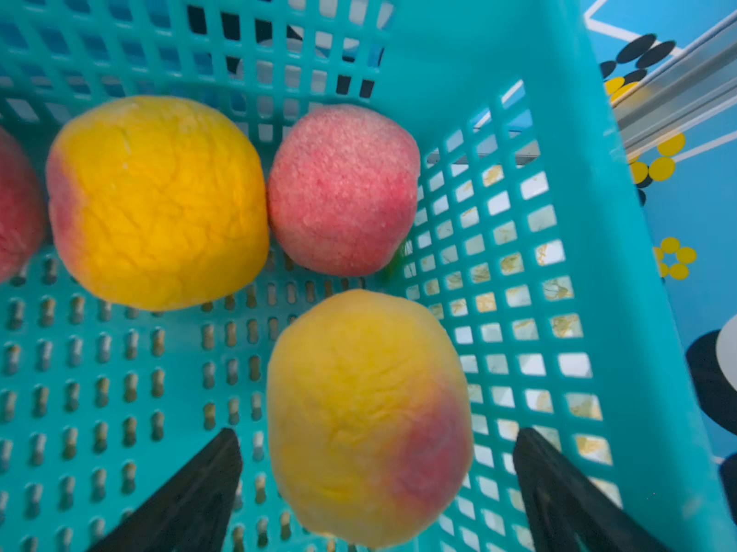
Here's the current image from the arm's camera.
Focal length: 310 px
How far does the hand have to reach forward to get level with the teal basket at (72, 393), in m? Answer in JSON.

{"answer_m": 0.022}

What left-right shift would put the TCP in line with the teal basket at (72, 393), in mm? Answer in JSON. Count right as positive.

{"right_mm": -114}

